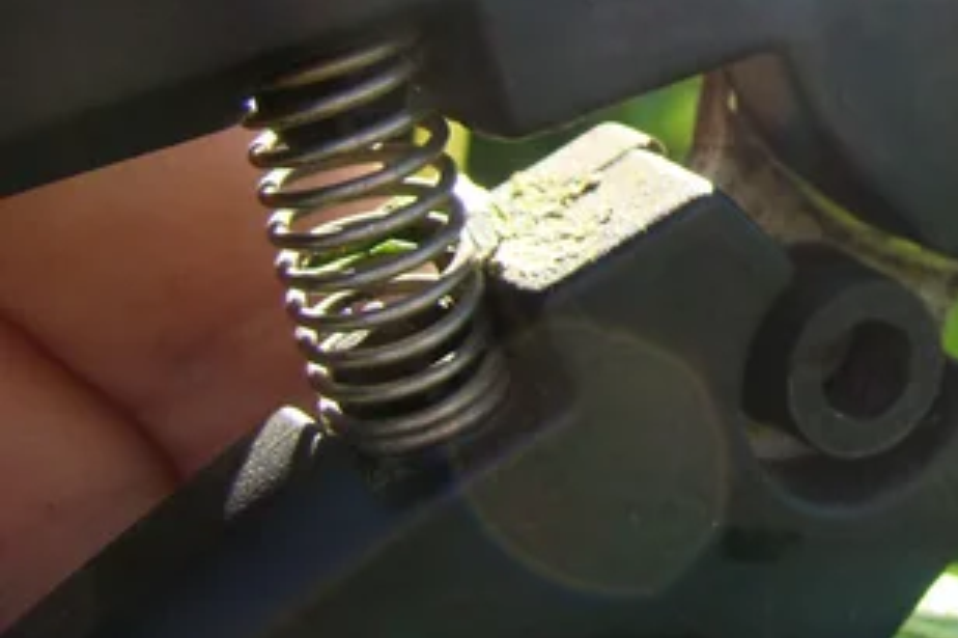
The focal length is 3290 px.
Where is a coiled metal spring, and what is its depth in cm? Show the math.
Position in the image: (374, 250)
Endpoints: (325, 60), (427, 446)
Size in pixels = √((427 - 325)² + (446 - 60)²) = 399 px
True size ≈ 2.5 cm
Distance = focal length · true size / size in pixels = 3290 · 2.5 / 399 = 20.6 cm
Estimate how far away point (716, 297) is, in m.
0.211
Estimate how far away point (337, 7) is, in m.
0.195
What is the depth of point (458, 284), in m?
0.206
